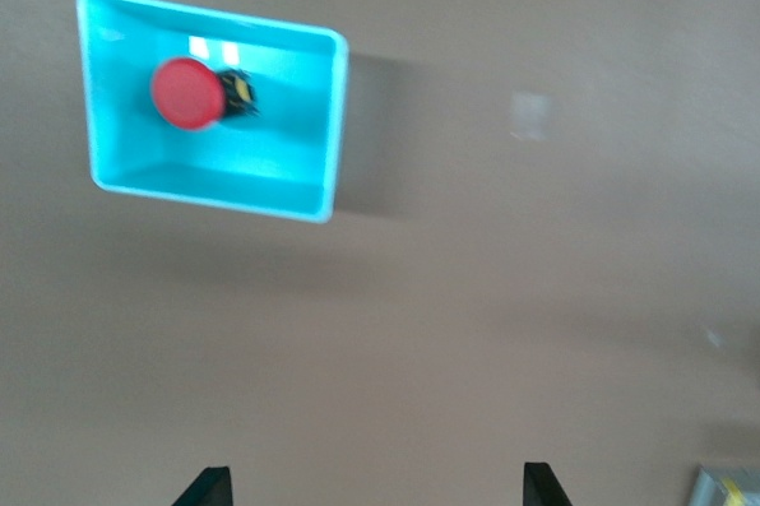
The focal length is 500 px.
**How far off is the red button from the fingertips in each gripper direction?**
11.4 centimeters to the left, 16.2 centimeters up, 12.2 centimeters forward

